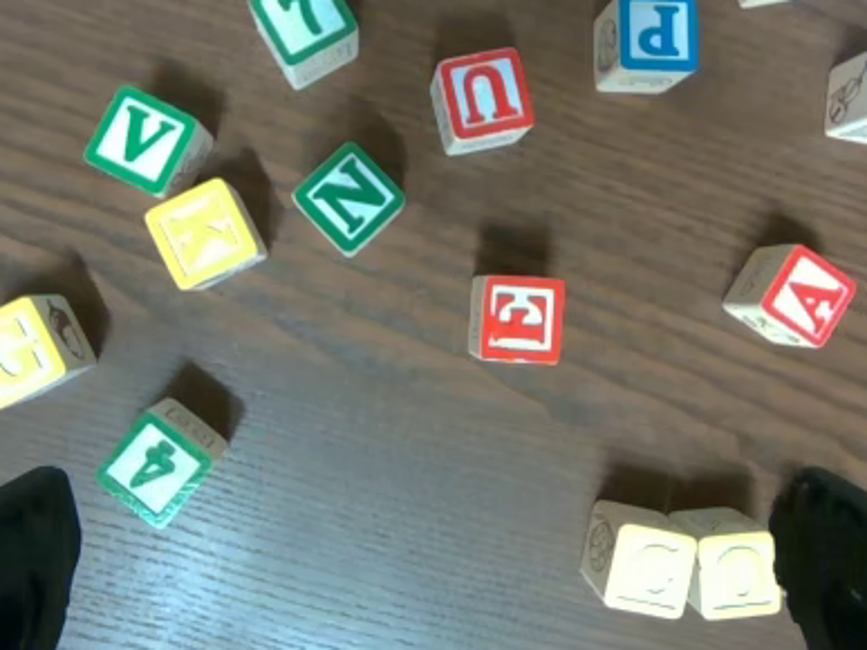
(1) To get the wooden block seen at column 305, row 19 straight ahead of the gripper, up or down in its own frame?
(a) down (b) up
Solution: (b) up
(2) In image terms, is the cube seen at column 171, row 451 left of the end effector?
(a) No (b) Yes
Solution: (b) Yes
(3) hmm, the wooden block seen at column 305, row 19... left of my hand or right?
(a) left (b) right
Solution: (a) left
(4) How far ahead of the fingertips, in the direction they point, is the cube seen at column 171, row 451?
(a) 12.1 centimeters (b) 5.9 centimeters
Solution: (a) 12.1 centimeters
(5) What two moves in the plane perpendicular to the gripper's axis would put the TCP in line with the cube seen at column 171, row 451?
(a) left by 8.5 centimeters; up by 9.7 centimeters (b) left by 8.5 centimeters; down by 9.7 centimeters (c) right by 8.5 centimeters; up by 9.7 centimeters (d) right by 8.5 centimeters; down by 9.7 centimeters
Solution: (b) left by 8.5 centimeters; down by 9.7 centimeters
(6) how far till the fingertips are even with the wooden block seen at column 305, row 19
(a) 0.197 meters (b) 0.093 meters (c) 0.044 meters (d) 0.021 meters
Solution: (a) 0.197 meters
